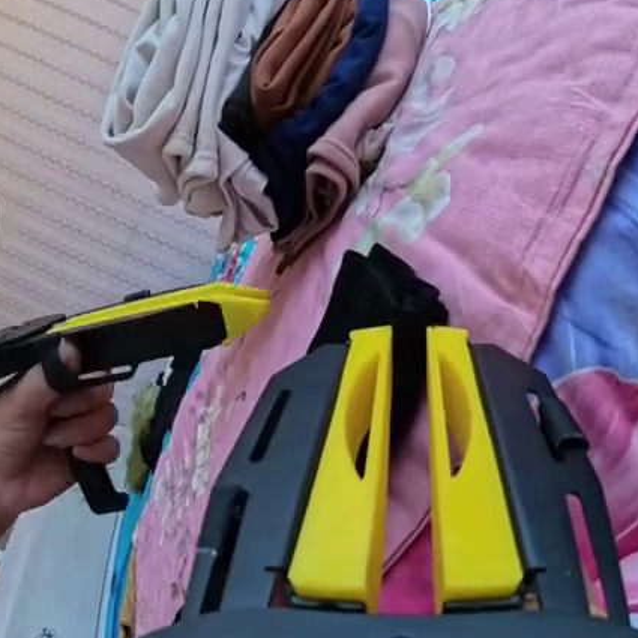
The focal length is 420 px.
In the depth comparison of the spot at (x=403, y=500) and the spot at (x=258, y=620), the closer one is the spot at (x=258, y=620).
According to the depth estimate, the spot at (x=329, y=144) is 54.2cm from the camera.
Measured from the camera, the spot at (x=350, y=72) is 56.7cm away.
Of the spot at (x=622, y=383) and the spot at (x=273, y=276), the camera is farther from the spot at (x=273, y=276).
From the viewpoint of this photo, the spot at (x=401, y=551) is 25.8cm away.
